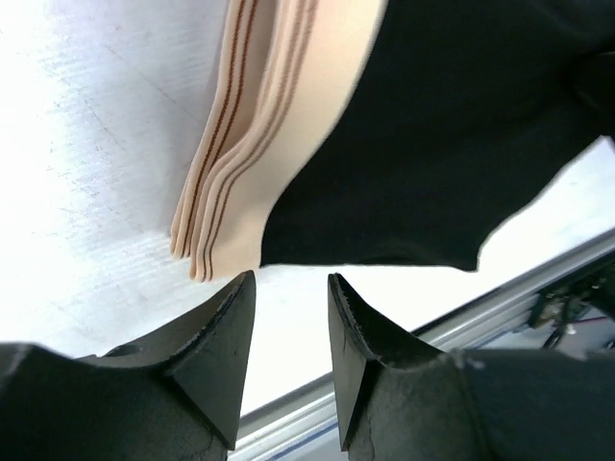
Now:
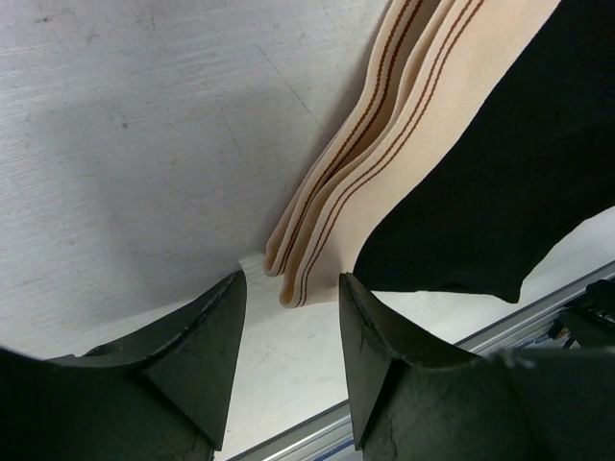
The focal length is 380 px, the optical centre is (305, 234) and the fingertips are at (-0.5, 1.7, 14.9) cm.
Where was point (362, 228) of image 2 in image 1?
[259, 208]
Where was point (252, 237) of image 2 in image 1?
[147, 218]
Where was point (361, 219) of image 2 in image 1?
[255, 201]
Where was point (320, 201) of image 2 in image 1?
[207, 188]
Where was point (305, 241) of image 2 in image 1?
[200, 224]
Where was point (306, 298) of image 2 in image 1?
[212, 274]
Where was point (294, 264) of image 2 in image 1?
[196, 246]
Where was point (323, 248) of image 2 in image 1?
[220, 229]
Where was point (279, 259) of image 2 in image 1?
[180, 242]
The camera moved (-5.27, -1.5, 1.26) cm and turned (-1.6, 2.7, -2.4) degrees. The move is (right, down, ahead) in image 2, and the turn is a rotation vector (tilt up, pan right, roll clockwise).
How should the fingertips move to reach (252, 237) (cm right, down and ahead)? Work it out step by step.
Match in image 1: (147, 218)
Lens distortion: small
With the camera's turn undone = (147, 218) rotated by (1.6, -2.7, 2.4) degrees = (126, 200)
Parallax in x = 126 - 252 = -126 px
Pixels from centre = 126 - 305 = -179 px
Depth = (focal length * move right - pixels from centre * move ahead) / parallax = (380 * (-5.27) - (-179) * 1.26) / (-126) = (-2002.6 - (-225.54)) / (-126) = -1777.06 / (-126) = 14.1 cm
Right of the camera = (x - centre x) * depth / focal length = (252 - 305) * 14.1 / 380 = -2.0 cm
Down from the camera = (y - centre y) * depth / focal length = (237 - 234) * 14.1 / 380 = 0.1 cm
From the fingertips = (right, down, depth) - fingertips = (-2.0, 0.1, 14.1) - (-0.5, 1.7, 14.9) = (-1.5, -1.6, -0.8) cm
Between the fingers? maybe
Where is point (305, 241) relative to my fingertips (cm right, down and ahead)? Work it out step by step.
Match in image 1: (200, 224)
Lens distortion: small
With the camera's turn undone = (200, 224) rotated by (1.6, -2.7, 2.4) degrees = (181, 208)
Parallax in x = 181 - 305 = -124 px
Pixels from centre = 181 - 305 = -124 px
Depth = (focal length * move right - pixels from centre * move ahead) / parallax = (380 * (-5.27) - (-124) * 1.26) / (-124) = (-2002.6 - (-156.24)) / (-124) = -1846.36 / (-124) = 14.9 cm
Right of the camera = (x - centre x) * depth / focal length = (305 - 305) * 14.9 / 380 = 0.0 cm
Down from the camera = (y - centre y) * depth / focal length = (241 - 234) * 14.9 / 380 = 0.3 cm
From the fingertips = (right, down, depth) - fingertips = (0.0, 0.3, 14.9) - (-0.5, 1.7, 14.9) = (0.5, -1.4, 0.0) cm
Between the fingers? maybe
